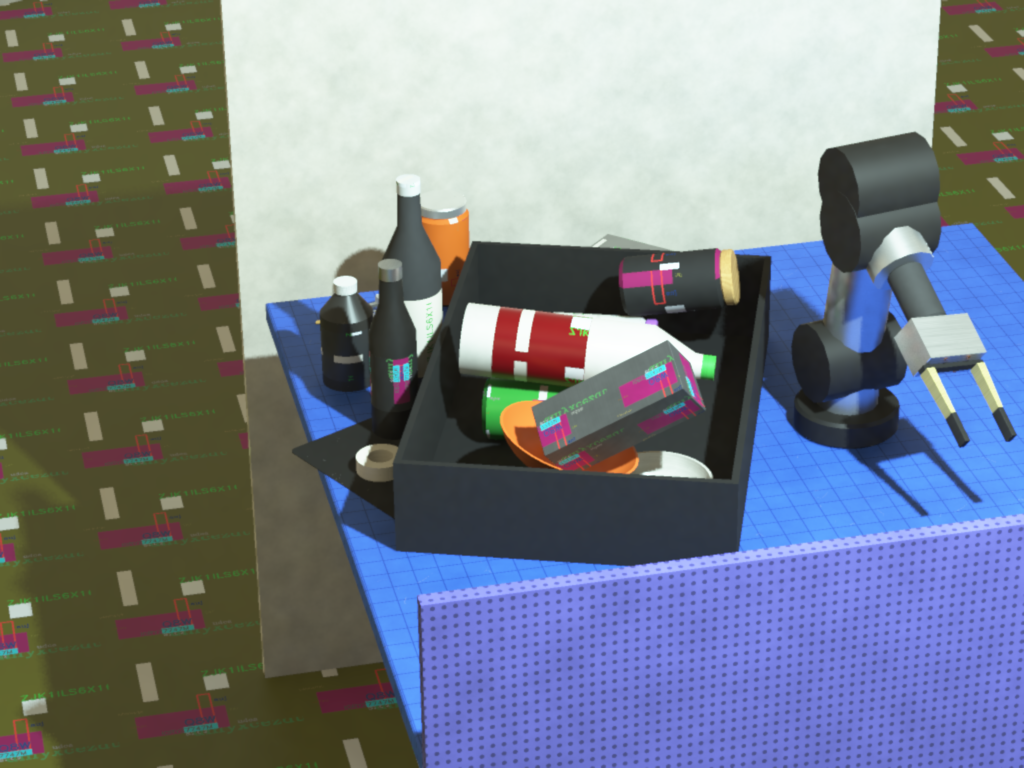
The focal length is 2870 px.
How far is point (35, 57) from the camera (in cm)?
678.9
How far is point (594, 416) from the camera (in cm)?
335.9
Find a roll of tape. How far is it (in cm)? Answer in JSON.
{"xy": [376, 462], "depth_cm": 352.7}
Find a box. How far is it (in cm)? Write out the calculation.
Pixel: (618, 408)
Edges: (542, 446), (693, 371)
Span in the image = √((693 - 542)² + (446 - 371)²) = 169 px
Physical span ≈ 19.8 cm
Distance from the camera = focal length × physical span / span in the image = 2870 × 19.8 / 169 = 336.2 cm
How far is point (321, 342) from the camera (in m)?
3.723
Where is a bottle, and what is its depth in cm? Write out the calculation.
Pixel: (392, 356)
Edges: (389, 259), (396, 439)
Span in the image = √((396 - 389)² + (439 - 259)²) = 180 px
Physical span ≈ 23.7 cm
Distance from the camera = focal length × physical span / span in the image = 2870 × 23.7 / 180 = 377.9 cm
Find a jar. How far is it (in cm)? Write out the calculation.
Pixel: (679, 281)
Edges: (620, 287), (738, 276)
Span in the image = √((738 - 620)² + (287 - 276)²) = 119 px
Physical span ≈ 15.3 cm
Distance from the camera = focal length × physical span / span in the image = 2870 × 15.3 / 119 = 369.0 cm
